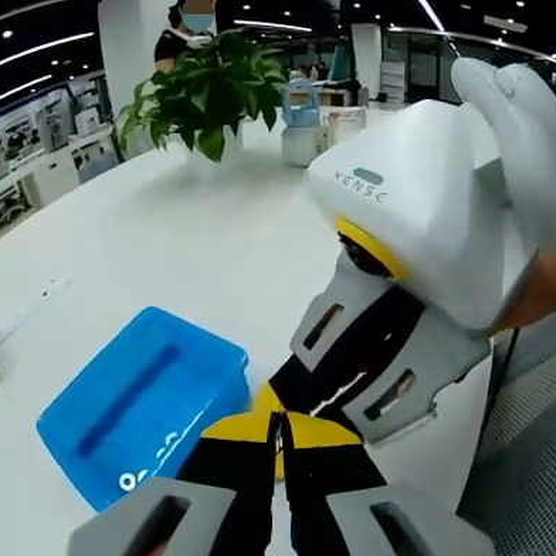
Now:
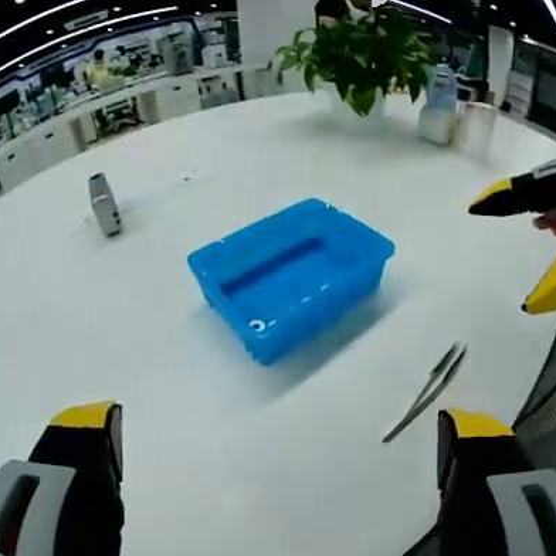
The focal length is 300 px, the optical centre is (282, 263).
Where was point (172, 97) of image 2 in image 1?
[50, 176]
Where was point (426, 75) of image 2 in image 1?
[280, 96]
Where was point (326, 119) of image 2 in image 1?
[186, 172]
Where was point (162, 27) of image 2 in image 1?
[39, 99]
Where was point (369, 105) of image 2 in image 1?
[220, 148]
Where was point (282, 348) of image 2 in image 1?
hidden
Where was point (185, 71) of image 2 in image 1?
[60, 145]
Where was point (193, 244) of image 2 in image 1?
[57, 380]
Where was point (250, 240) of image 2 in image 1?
[93, 380]
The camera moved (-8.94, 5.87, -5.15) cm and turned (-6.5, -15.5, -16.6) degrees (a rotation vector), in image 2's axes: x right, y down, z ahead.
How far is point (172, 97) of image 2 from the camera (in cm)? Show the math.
Same point in image 1: (50, 176)
Lens distortion: too large to triangulate
Depth by eye ~ 214.3 cm
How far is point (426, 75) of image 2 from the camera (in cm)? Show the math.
Same point in image 1: (280, 96)
Lens distortion: too large to triangulate
Depth by eye ~ 54.7 cm
